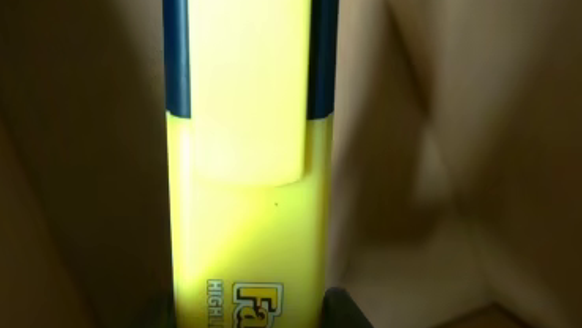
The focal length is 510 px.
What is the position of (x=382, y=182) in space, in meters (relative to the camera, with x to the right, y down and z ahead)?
(0.030, 0.006, 0.174)

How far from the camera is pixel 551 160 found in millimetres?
121

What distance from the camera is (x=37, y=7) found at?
0.150m

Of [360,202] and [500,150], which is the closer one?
[500,150]

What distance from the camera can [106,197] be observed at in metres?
0.162

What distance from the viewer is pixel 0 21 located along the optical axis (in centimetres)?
14.8

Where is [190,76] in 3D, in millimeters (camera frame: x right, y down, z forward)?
(-13, -11, 63)

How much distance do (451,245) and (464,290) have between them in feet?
0.057

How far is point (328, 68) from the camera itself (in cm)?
6.5

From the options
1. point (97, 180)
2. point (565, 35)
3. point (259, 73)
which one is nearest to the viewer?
point (259, 73)

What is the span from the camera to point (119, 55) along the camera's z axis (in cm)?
15.6

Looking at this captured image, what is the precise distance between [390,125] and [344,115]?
0.61 inches

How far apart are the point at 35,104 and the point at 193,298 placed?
113 mm

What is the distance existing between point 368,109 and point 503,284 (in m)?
0.071

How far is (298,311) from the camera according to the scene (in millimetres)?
73

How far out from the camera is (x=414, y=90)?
171 millimetres

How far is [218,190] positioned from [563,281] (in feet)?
0.360

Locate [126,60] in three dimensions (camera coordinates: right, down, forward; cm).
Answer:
(-5.2, -3.3, 15.6)

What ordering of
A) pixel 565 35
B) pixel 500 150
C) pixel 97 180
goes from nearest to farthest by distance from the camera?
pixel 565 35, pixel 500 150, pixel 97 180

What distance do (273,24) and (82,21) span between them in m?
0.114

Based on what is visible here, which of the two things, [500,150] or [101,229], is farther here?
[101,229]

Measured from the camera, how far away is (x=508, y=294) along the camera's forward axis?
0.561 ft

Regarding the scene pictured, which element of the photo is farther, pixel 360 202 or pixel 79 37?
pixel 360 202
